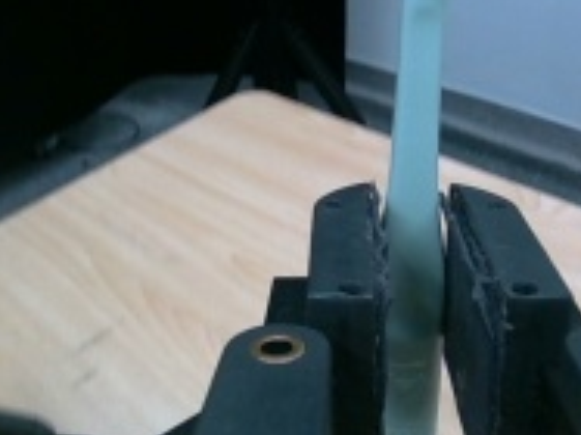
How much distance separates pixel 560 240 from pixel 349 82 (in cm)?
151.8

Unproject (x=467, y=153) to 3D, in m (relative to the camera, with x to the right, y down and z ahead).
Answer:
(0.442, -0.159, 1.644)

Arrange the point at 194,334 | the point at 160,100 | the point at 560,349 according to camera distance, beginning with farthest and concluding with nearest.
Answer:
the point at 160,100
the point at 194,334
the point at 560,349

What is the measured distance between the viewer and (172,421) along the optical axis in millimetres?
350

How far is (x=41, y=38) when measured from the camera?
1434 mm

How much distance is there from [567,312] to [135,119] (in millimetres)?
1769

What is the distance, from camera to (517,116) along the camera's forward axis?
1.623m

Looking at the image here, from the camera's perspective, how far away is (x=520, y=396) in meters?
0.076

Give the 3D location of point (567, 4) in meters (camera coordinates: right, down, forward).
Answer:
(0.602, -0.463, 1.404)

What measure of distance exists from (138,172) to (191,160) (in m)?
0.042

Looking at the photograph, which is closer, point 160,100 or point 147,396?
point 147,396

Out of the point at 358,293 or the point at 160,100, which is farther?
the point at 160,100

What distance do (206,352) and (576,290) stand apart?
0.726 feet

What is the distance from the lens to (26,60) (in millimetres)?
1434

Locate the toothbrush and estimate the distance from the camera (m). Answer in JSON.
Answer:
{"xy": [414, 119], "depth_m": 0.100}

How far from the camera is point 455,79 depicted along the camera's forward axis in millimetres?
1686

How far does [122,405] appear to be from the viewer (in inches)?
14.23

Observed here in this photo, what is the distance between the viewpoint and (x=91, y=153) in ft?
5.552
